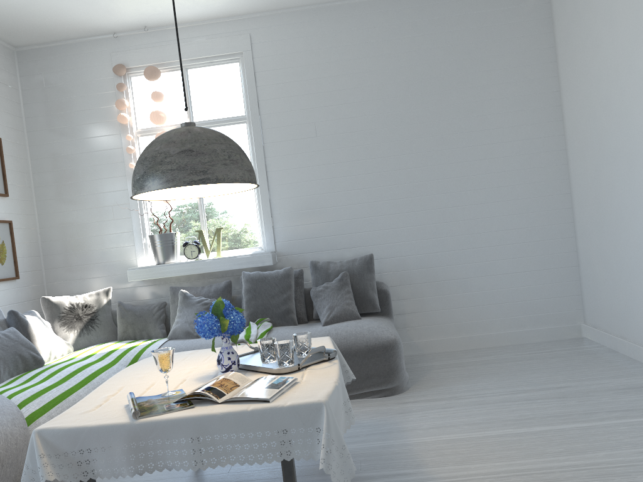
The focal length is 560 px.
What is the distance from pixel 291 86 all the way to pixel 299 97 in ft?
0.48

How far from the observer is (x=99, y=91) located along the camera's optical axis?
5.87 metres

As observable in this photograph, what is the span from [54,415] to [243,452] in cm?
193

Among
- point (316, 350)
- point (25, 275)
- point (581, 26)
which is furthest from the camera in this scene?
point (25, 275)

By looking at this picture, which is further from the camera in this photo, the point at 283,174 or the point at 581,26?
the point at 283,174

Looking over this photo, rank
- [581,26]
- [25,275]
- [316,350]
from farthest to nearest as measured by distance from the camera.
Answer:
[25,275]
[581,26]
[316,350]

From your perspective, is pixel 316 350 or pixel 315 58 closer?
pixel 316 350

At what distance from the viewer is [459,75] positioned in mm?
5653

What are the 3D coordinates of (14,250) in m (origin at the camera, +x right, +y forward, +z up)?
(-3.01, 5.45, 0.00)

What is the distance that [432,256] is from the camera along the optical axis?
18.8 ft

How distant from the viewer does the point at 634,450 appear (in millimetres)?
2933

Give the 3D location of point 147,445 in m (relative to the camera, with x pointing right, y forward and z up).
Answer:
(-0.63, 2.03, -0.71)

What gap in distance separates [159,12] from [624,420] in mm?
5217

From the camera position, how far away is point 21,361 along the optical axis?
4.19 m

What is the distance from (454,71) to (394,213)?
155 cm

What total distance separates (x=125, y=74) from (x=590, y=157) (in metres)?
4.70

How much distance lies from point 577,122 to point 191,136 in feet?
13.7

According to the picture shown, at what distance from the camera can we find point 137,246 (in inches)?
232

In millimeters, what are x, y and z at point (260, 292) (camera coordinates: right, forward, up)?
(-566, 5197, -389)

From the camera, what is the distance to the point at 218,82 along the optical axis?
19.3ft

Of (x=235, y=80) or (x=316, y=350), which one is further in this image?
(x=235, y=80)

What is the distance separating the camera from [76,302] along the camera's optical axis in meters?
5.33

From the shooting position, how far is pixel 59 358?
477 centimetres
